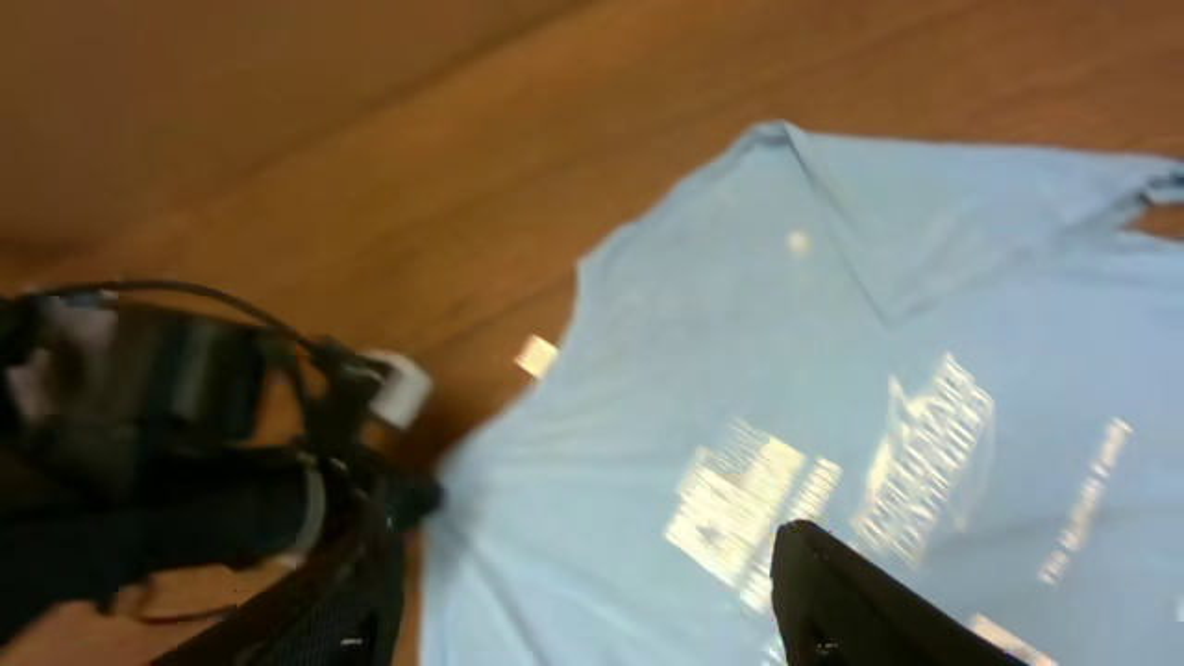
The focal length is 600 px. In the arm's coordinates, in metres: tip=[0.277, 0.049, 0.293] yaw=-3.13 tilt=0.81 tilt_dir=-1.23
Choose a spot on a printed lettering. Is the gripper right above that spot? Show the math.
Printed lettering: pixel (740, 500)
Going straight down, the gripper lands at: (749, 541)
Offset right in the picture ≈ -0.004 m
Offset up in the picture ≈ 0.024 m
Picture right, in the arm's axes = (cos(yaw), sin(yaw)) = (cos(-3.13), sin(-3.13)) = (-1.000, -0.012)
Picture up, in the arm's axes = (-sin(yaw), cos(yaw)) = (0.012, -1.000)
Move = offset right × picture right + offset up × picture up = -0.004 × (-1.000, -0.012) + 0.024 × (0.012, -1.000) = (0.004, -0.024) m
Goal = tip + move = (0.277, 0.049) + (0.004, -0.024) = (0.281, 0.025) m
Distance to move = √(0.004² + (-0.024)²) = 0.024 m
Lined up (within 0.02 m)? 0.024 ≥ 0.02, so no
